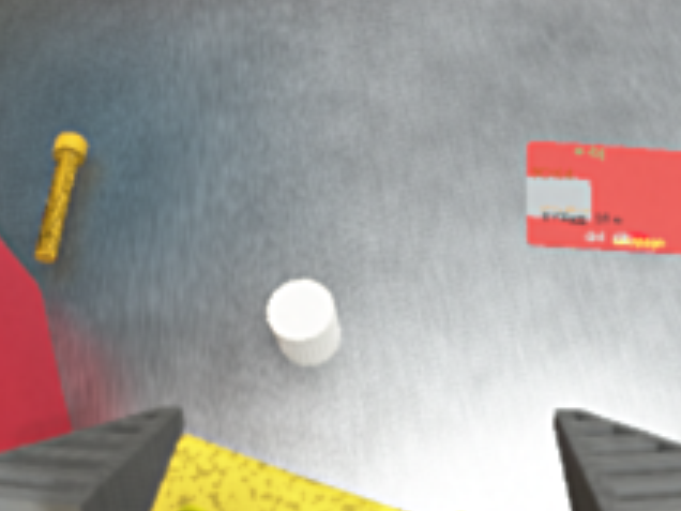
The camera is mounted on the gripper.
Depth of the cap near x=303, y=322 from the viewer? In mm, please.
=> 276 millimeters
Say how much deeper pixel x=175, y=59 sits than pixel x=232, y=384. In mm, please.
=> 93 millimeters
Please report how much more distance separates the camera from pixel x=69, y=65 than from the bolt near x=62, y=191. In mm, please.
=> 58 millimeters
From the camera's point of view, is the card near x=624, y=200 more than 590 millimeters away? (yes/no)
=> no
